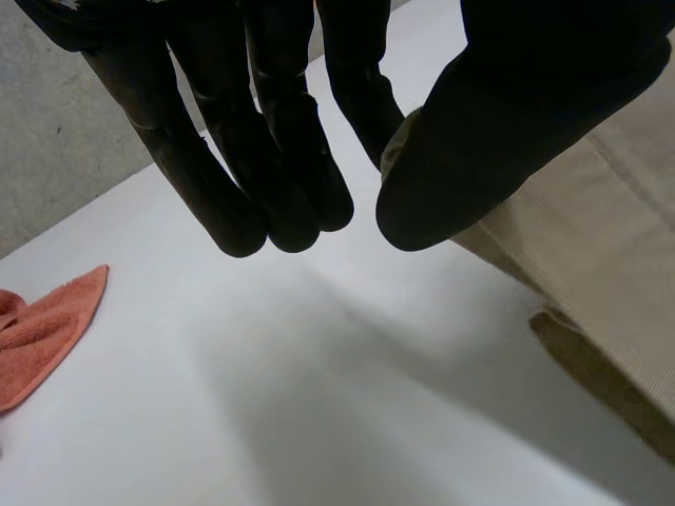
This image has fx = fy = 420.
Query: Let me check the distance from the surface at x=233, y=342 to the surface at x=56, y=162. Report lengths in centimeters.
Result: approximately 48.3 cm
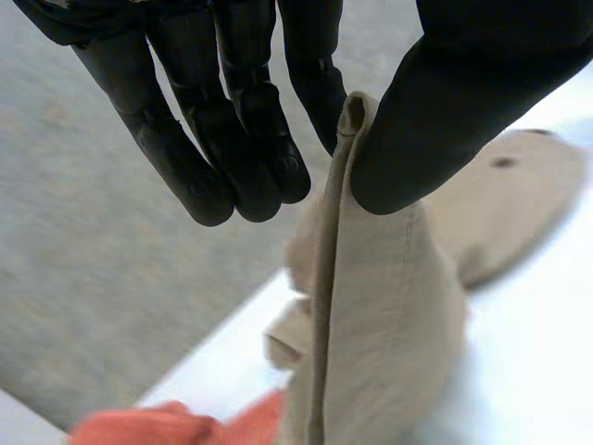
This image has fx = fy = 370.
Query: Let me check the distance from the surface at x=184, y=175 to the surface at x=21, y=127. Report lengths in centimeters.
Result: approximately 51.9 cm
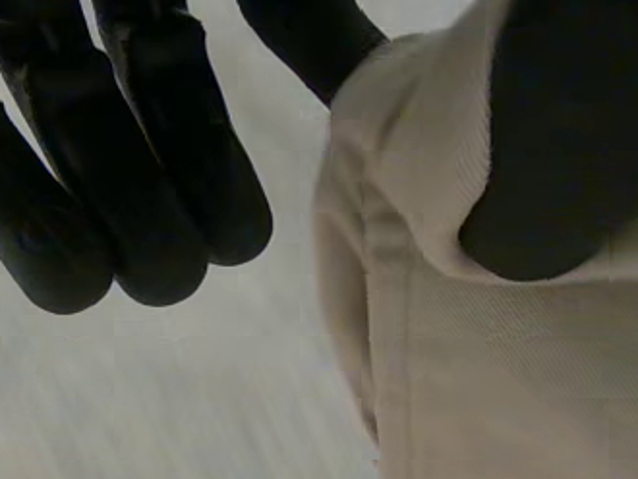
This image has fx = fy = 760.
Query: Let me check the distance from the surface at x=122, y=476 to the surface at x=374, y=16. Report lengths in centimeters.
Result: approximately 41.9 cm
